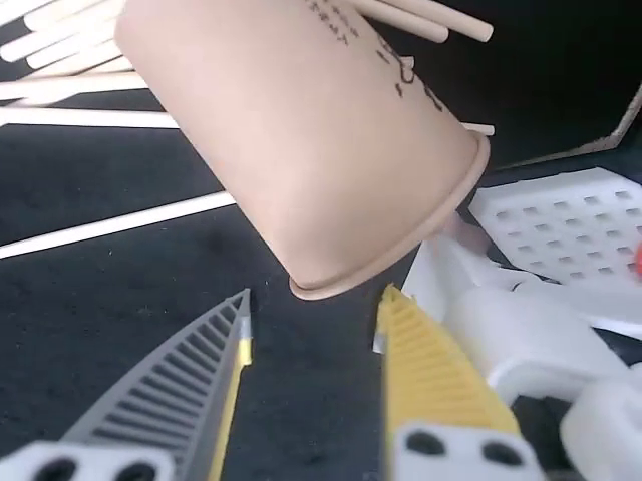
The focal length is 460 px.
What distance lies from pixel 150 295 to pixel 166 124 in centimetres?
7.9

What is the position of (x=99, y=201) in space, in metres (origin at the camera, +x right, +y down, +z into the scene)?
(-0.090, -0.014, 0.197)

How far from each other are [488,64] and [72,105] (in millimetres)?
160

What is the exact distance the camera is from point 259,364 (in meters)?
0.224

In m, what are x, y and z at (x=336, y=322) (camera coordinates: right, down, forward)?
(0.013, 0.041, 0.211)

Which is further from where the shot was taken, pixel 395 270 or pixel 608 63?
pixel 395 270

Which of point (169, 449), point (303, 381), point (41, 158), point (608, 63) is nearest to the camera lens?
point (169, 449)

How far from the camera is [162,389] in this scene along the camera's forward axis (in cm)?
9.1

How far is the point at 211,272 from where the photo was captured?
8.02 inches

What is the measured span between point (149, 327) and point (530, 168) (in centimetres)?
18.1

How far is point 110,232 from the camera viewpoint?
0.664 ft

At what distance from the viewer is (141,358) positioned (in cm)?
22.6

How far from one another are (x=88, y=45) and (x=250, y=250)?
100 mm

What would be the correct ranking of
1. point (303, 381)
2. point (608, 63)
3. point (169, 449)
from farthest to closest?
point (303, 381) → point (608, 63) → point (169, 449)

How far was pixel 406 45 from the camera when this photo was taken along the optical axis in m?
0.165

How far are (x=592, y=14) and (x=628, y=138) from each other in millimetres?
48

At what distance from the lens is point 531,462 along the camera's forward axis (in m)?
0.073

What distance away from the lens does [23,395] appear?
24.3cm

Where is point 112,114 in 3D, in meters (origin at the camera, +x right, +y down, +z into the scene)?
(-0.078, -0.048, 0.182)

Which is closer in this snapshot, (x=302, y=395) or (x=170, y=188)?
(x=170, y=188)

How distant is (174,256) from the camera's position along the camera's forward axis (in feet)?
0.664

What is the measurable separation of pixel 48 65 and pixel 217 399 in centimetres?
15.4

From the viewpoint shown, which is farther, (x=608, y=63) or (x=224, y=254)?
(x=224, y=254)
